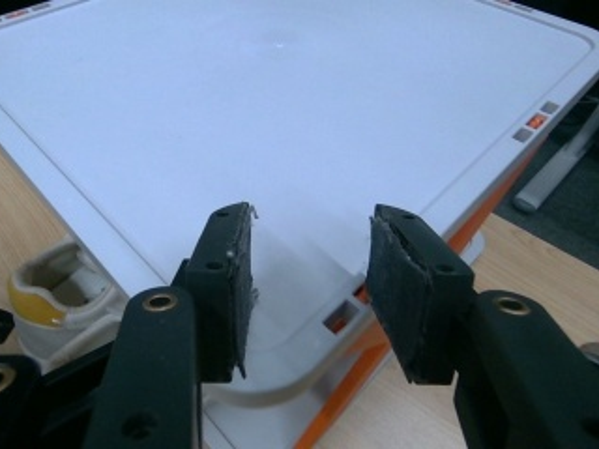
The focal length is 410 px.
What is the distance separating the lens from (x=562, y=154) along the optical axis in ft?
4.509

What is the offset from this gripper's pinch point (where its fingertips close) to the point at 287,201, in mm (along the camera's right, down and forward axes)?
(-7, -14, 21)

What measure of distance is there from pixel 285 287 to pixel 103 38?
0.557ft

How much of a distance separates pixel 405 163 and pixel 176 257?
0.281 feet

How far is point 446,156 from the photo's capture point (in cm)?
15.1

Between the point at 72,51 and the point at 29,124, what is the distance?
0.059 m

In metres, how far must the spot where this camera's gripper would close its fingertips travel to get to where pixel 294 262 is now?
0.008

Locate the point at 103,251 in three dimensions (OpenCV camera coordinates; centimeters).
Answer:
(-5.5, 0.8, 11.2)

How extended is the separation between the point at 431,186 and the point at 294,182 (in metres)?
0.046

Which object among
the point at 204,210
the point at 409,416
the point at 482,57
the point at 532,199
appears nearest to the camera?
the point at 204,210

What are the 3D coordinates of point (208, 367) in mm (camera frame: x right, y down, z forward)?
(-17, 26, 74)

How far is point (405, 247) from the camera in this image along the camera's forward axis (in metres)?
0.081

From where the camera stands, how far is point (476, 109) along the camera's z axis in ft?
0.563

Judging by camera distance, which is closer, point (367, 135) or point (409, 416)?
point (367, 135)

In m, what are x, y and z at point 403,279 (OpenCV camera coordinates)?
(0.020, 0.011, 0.079)

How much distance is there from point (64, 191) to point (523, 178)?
4.774ft

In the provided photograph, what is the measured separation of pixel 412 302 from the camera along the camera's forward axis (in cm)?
7.5

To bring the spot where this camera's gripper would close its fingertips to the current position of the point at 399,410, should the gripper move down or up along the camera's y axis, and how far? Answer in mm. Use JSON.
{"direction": "down", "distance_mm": 110}

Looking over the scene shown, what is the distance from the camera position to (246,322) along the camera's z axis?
0.310 feet

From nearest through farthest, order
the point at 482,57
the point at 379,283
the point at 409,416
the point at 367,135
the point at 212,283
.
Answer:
the point at 212,283 < the point at 379,283 < the point at 367,135 < the point at 482,57 < the point at 409,416

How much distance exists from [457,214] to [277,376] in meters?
0.076

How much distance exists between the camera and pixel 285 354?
9.8 cm

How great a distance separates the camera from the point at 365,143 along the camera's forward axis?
0.154 meters

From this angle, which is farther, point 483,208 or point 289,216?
point 483,208

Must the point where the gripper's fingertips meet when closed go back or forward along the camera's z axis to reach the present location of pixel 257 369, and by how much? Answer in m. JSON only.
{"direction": "back", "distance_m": 0.018}

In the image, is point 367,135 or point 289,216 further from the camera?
point 367,135

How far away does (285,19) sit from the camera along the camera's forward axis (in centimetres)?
21.9
